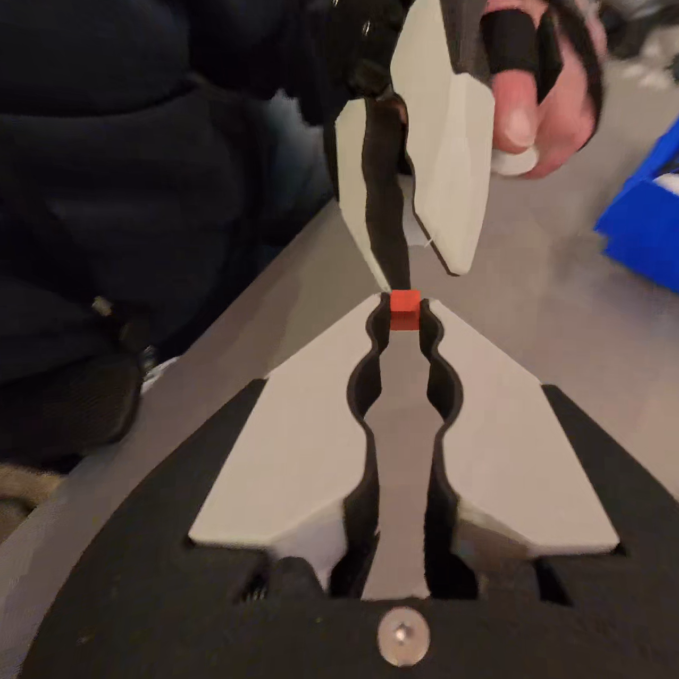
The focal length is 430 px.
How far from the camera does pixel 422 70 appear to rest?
0.135 metres

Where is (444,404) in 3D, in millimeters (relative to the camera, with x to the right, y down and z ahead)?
(26, 16, 99)

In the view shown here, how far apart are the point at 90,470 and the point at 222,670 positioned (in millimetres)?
372

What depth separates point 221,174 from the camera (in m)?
0.386

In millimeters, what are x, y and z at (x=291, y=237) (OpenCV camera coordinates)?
(-51, -122, 530)

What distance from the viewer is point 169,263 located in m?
0.357

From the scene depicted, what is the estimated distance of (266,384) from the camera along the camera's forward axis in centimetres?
9.7

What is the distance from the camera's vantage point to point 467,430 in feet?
0.261

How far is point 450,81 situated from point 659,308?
14.13 inches

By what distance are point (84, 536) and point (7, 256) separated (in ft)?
0.686

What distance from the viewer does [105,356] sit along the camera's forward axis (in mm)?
337

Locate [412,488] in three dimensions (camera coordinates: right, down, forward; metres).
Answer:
(0.059, 0.114, 0.322)

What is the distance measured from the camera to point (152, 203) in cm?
33.0

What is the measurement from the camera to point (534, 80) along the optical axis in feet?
0.441

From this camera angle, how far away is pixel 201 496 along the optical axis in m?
0.074
